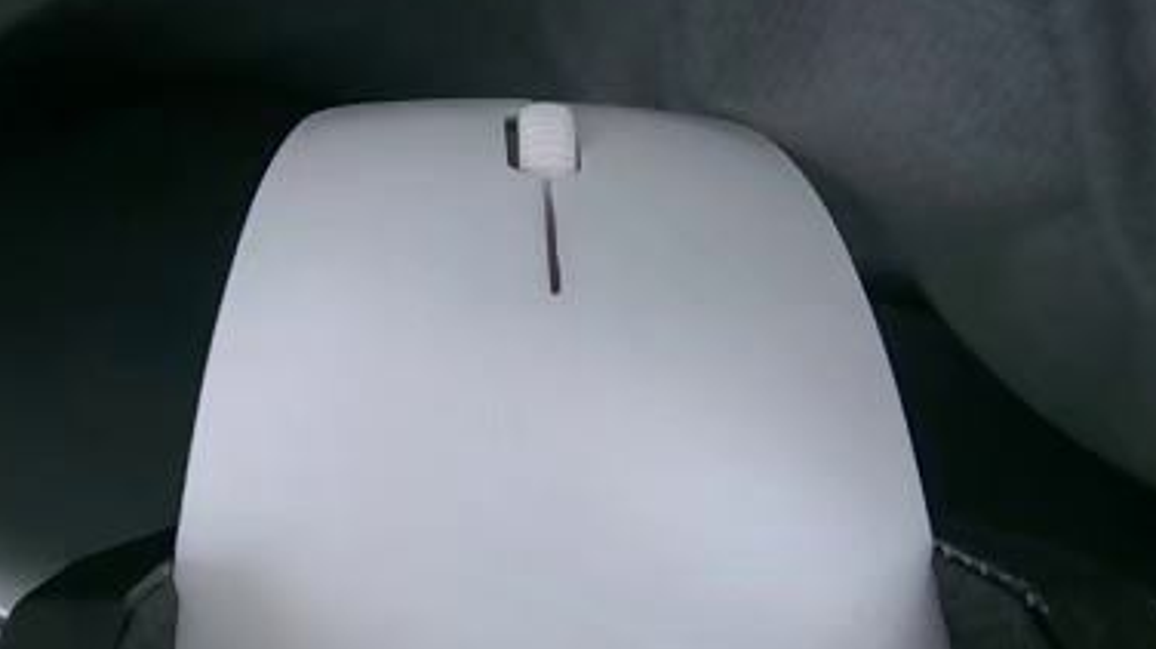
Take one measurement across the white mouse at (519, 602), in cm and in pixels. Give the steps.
True size ~ 5.2 cm
Endpoints: (178, 585), (943, 625)
Size in the image = sqrt((943 - 178)**2 + (625 - 585)**2) = 766 px
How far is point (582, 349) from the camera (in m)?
0.09
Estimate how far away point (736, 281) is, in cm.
9.8
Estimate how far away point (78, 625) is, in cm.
7.3
